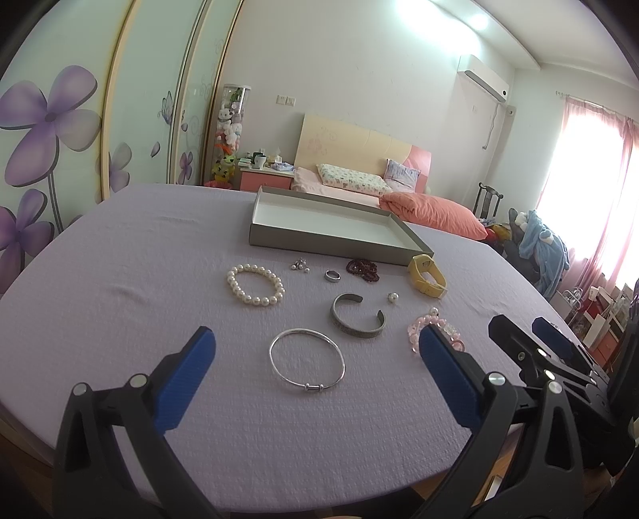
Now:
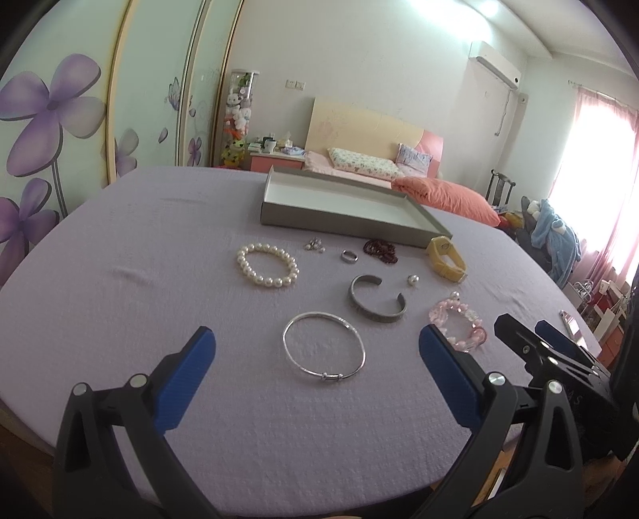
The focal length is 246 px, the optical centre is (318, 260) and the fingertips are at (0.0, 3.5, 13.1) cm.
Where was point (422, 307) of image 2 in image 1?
[401, 323]
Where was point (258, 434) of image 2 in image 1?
[247, 438]
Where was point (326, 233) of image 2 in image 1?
[311, 253]
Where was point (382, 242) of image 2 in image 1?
[364, 261]
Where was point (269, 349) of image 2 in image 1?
[257, 362]
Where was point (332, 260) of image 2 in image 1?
[316, 280]
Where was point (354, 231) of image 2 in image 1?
[338, 251]
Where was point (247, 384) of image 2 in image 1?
[237, 393]
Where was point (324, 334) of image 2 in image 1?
[307, 349]
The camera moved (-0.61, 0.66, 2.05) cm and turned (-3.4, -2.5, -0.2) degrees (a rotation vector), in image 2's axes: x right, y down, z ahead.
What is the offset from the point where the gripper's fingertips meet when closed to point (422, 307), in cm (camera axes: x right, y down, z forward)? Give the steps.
In image 1: (401, 323)
Lens distortion: too large to triangulate
Depth ~ 26.7 cm
Right of the camera ~ 12.2 cm
Down from the camera ~ 5.5 cm
Offset = (right, down, depth) - fingertips = (12.2, 5.5, 26.7) - (0.0, 3.5, 13.1) = (12.2, 2.0, 13.6) cm
Between the fingers? no
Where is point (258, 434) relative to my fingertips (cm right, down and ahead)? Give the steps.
In image 1: (247, 438)
Lens distortion: too large to triangulate
Depth ~ 12.5 cm
Right of the camera ~ -3.9 cm
Down from the camera ~ 11.2 cm
Offset = (right, down, depth) - fingertips = (-3.9, 11.2, 12.5) - (0.0, 3.5, 13.1) = (-3.9, 7.7, -0.6) cm
Between the fingers? no
